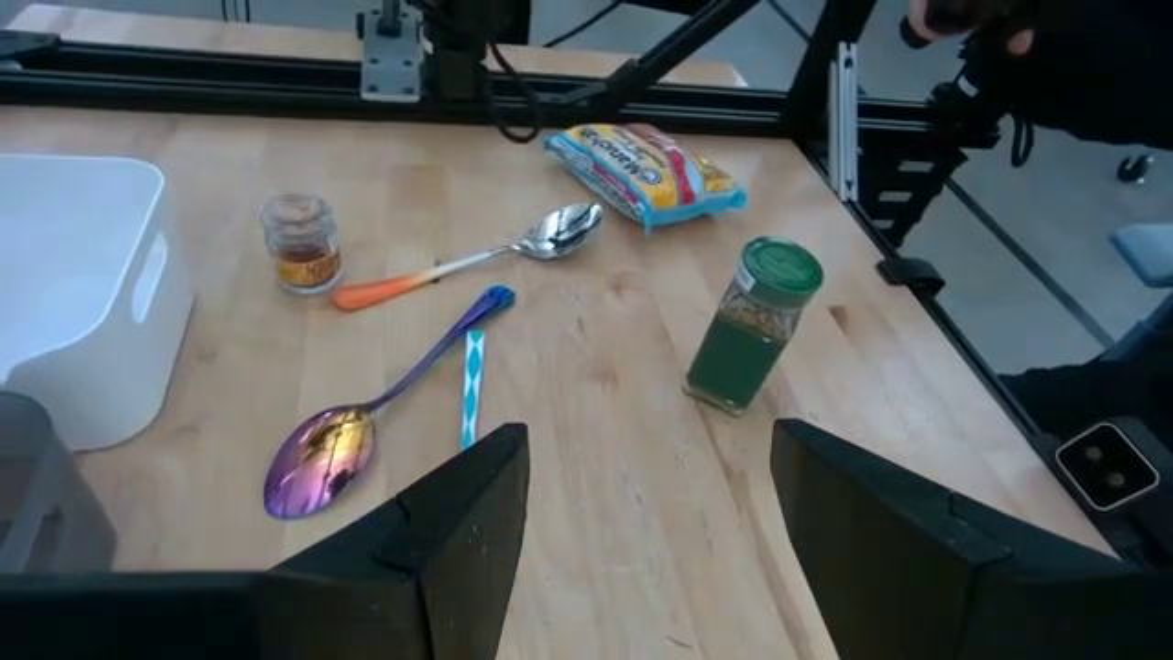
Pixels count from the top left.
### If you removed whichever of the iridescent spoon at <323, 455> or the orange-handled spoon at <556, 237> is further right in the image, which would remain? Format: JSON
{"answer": "the iridescent spoon"}

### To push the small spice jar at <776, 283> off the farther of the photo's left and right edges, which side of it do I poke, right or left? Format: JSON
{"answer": "right"}

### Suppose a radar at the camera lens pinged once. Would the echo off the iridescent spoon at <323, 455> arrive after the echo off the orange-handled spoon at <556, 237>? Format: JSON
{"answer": "no"}

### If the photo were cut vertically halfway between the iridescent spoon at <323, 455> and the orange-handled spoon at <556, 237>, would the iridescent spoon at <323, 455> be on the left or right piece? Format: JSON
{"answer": "left"}

